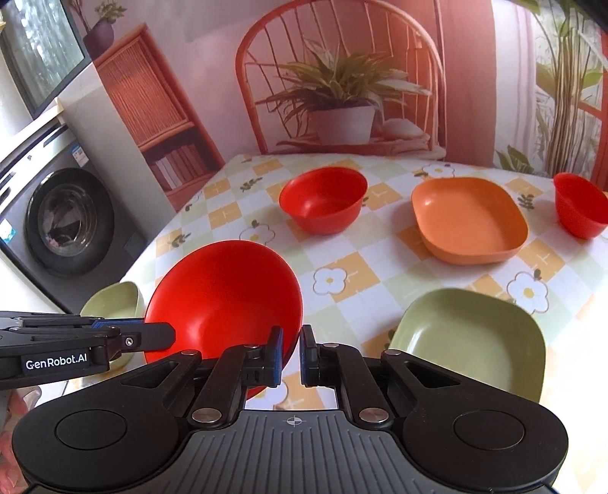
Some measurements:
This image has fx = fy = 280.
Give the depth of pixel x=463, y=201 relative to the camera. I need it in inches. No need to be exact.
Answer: 13 inches
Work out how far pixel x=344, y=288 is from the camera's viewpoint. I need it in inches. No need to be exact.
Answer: 12 inches
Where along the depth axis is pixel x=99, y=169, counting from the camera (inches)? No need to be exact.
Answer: 45 inches
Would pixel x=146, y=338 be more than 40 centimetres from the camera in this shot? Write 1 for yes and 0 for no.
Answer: 0
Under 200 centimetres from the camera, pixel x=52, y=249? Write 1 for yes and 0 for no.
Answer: 1
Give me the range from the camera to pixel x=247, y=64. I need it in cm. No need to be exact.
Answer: 46 centimetres
